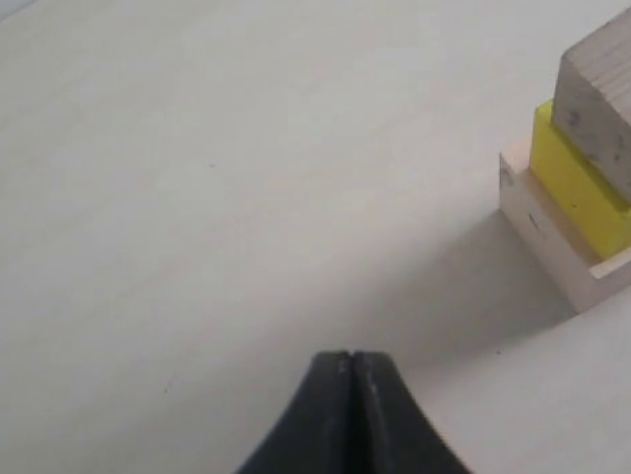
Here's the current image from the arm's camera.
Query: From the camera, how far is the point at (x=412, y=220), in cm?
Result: Maybe 43 centimetres.
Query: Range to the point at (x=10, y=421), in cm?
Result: Roughly 45 centimetres from the viewpoint.
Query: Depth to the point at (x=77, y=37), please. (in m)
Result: The point at (x=77, y=37) sits about 0.55 metres away.
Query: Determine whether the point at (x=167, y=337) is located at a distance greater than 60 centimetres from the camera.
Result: no
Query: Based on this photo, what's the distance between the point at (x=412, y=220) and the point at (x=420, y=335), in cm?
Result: ~7 centimetres
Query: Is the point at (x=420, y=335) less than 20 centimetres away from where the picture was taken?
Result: no
